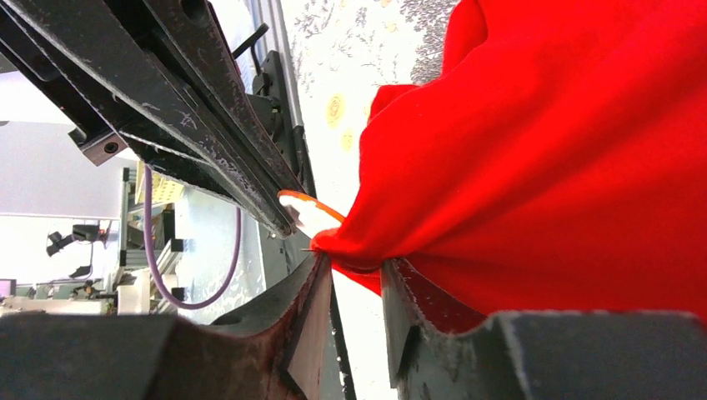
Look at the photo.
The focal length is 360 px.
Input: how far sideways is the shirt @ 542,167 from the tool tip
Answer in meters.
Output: right by 0.073 m
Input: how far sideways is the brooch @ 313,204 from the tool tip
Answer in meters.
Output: left by 0.014 m
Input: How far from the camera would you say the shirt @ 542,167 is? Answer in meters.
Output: around 0.140 m
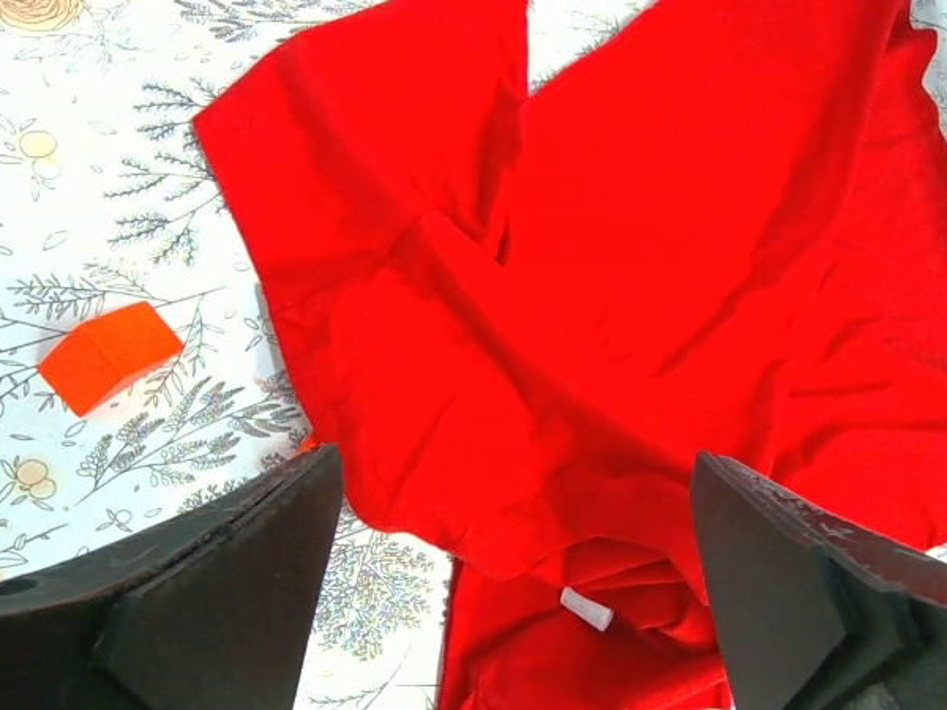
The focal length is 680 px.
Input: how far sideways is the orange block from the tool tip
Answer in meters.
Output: left by 0.157 m
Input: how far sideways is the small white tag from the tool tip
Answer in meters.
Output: right by 0.032 m
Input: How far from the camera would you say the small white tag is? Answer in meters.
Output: around 0.324 m
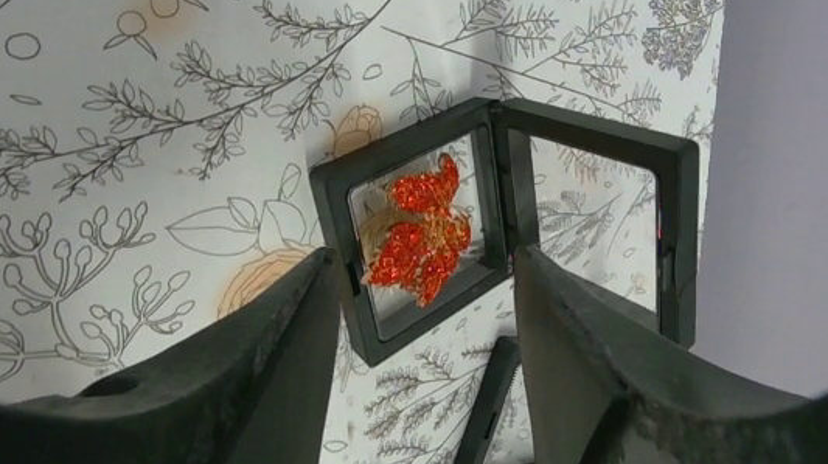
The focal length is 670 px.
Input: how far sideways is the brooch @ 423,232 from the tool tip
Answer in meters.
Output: left by 0.001 m
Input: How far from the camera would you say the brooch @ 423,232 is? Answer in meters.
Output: around 0.205 m
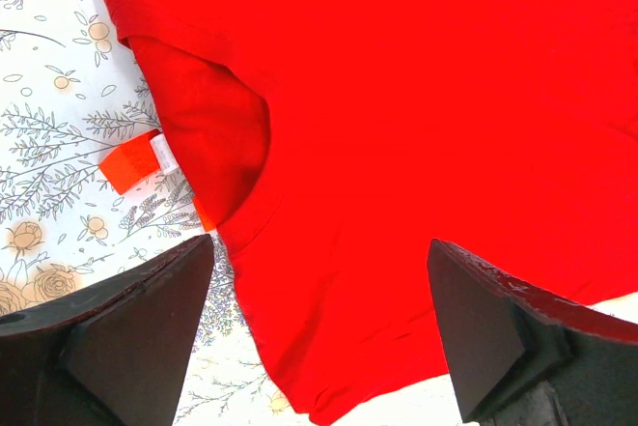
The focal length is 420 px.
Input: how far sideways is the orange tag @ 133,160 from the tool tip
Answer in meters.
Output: left by 0.123 m
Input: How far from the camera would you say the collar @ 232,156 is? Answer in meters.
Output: around 0.276 m
